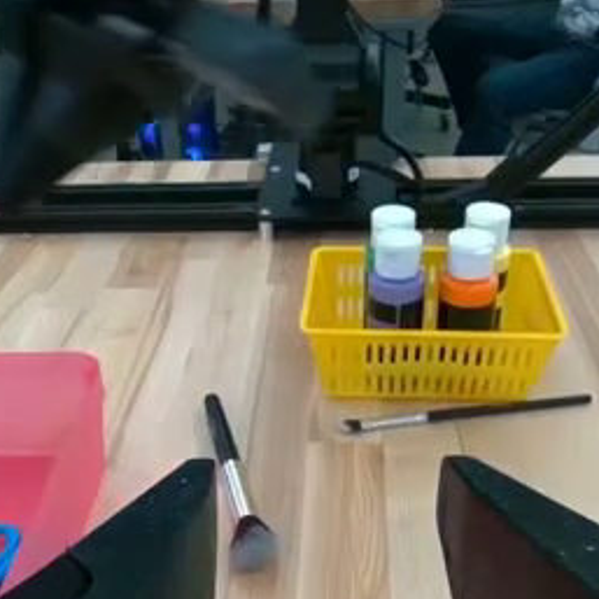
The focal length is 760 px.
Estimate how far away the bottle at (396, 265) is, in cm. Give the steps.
Physical size ~ 5.7 cm
Endpoints: (396, 229), (396, 327)
Size in pixels = 327 - 229 = 98 px
Depth = focal length * physical size / size in pixels = 760 * 5.7 / 98 = 44.2 cm
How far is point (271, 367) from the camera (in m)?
0.515
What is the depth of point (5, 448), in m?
0.449
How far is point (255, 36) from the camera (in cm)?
22.7
